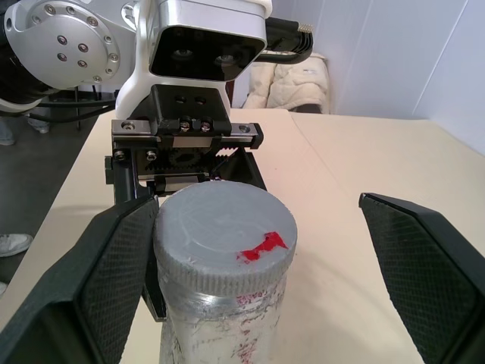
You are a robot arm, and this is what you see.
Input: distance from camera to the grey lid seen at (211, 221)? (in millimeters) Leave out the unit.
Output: 95
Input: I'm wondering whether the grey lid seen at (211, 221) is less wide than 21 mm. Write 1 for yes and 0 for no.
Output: 0
